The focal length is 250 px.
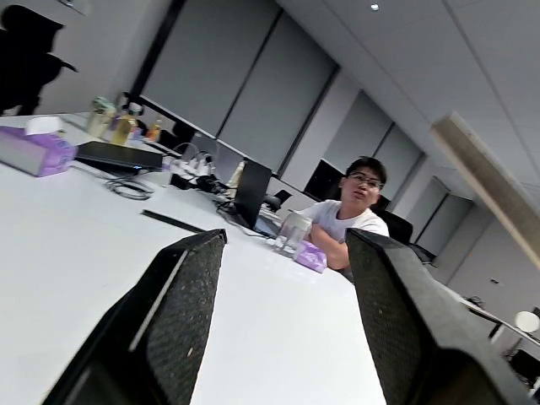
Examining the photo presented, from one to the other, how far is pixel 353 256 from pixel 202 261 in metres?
0.05

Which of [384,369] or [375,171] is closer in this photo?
[384,369]

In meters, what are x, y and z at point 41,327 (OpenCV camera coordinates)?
(-0.214, 0.098, 0.229)

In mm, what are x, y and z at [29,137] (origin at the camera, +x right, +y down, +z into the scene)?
(-455, -150, 463)

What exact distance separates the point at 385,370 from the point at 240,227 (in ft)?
2.84

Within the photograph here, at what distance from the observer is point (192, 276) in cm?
7.3

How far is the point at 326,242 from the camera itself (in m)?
1.08

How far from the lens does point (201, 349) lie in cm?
7.8

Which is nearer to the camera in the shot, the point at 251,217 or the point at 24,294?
the point at 24,294

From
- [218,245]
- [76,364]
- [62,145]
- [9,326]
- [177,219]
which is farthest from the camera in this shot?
[177,219]

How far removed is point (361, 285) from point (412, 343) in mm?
29

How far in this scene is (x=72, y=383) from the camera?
0.04 m

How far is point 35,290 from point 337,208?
1139 mm

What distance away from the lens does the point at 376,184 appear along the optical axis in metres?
1.14

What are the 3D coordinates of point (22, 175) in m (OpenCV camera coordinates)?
(-0.463, -0.078, 0.459)

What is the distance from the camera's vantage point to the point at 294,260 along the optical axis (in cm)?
87.4

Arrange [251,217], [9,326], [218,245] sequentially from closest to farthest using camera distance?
[218,245] < [9,326] < [251,217]

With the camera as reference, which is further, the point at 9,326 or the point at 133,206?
the point at 133,206

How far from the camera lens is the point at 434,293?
5.9cm

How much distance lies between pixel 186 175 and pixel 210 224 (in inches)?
22.77

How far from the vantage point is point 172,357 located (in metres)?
0.06

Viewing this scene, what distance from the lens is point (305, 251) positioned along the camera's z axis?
883 mm

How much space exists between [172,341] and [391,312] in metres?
0.05
